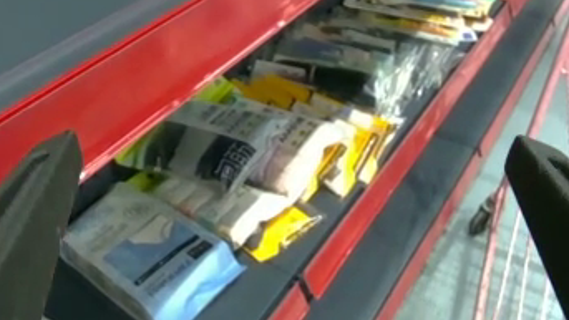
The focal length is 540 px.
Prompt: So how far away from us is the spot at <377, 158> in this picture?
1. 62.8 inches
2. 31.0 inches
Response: 2

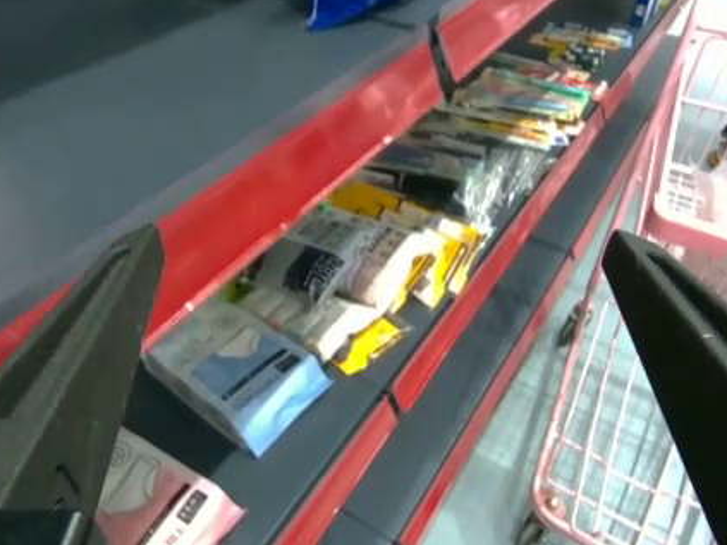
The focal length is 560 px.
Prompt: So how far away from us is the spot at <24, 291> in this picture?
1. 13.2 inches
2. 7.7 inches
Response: 2

